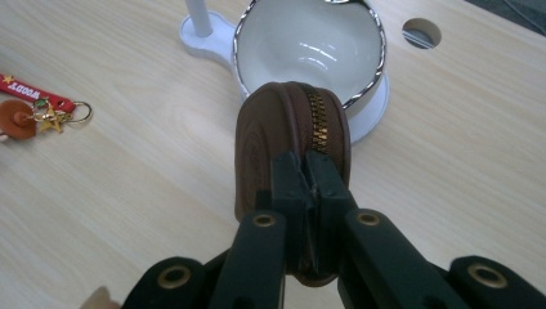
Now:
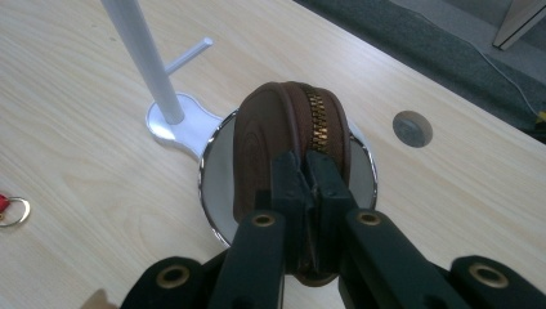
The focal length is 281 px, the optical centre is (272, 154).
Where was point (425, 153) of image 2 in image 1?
[434, 54]
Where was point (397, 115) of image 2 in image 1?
[406, 22]
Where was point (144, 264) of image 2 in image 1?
[189, 148]
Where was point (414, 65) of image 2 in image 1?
hidden
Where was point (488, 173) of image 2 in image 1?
[496, 68]
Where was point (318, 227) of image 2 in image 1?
on the gripper
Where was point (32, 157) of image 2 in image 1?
[88, 72]
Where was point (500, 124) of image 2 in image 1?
[509, 25]
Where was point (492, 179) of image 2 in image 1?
[499, 73]
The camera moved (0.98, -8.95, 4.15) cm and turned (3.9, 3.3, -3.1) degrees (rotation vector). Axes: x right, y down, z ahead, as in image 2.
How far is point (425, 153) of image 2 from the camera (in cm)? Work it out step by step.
Match in image 1: (434, 54)
Lens distortion: small
Corrected for the turn = (434, 54) rotated by (-3.9, -3.3, 3.1) degrees = (414, 86)
Disparity in y = 86 - 153 = -67 px
Pixels from centre = 86 - 154 = -68 px
Depth = (focal length * move down - pixels from centre * move ahead) / disparity = (281 * (-8.95) - (-68) * 4.15) / (-67) = (-2514.95 - (-282.2)) / (-67) = -2232.75 / (-67) = 33.3 cm
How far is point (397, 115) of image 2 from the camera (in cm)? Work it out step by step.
Match in image 1: (406, 22)
Lens distortion: small
Corrected for the turn = (406, 22) rotated by (-3.9, -3.3, 3.1) degrees = (389, 54)
Disparity in y = 54 - 115 = -61 px
Pixels from centre = 54 - 154 = -100 px
Depth = (focal length * move down - pixels from centre * move ahead) / disparity = (281 * (-8.95) - (-100) * 4.15) / (-61) = (-2514.95 - (-415)) / (-61) = -2099.95 / (-61) = 34.4 cm
